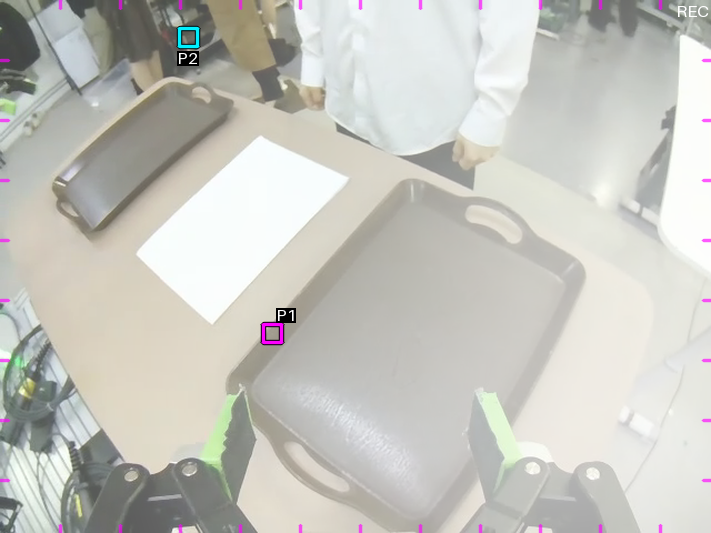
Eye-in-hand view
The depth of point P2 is 95 in.
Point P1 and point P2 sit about 115 in from each other.
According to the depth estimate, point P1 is 18 in from the camera.
